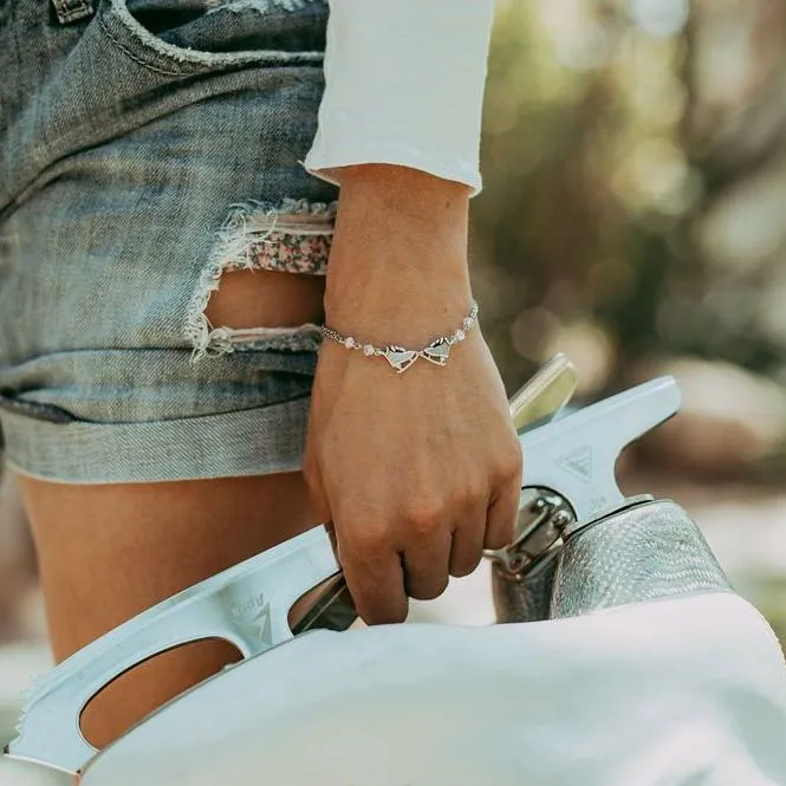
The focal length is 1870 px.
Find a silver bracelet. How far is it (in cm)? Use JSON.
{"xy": [407, 355], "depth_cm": 75.4}
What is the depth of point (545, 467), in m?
0.847
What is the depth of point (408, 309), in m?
0.759
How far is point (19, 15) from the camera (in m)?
0.815
